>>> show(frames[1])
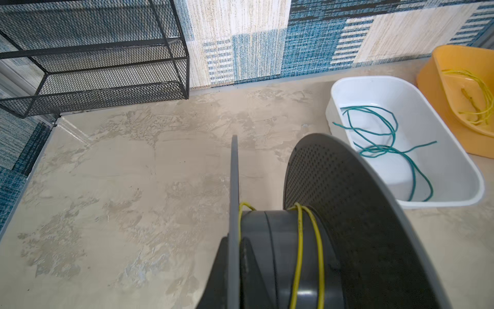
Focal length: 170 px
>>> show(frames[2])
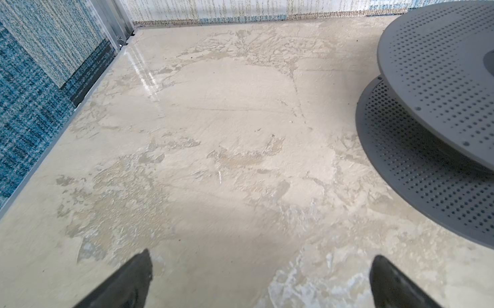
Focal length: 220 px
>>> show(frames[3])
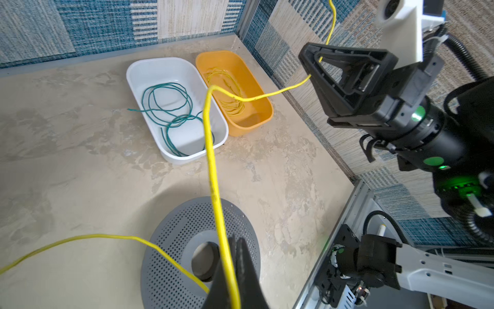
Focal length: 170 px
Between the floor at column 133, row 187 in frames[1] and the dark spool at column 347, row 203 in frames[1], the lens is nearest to the dark spool.
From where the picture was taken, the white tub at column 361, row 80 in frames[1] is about 0.36 meters away.
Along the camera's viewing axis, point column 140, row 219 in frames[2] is 0.19 meters out.
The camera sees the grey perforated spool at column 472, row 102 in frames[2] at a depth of 0.13 meters.
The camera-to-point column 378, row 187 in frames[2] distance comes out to 0.18 meters.
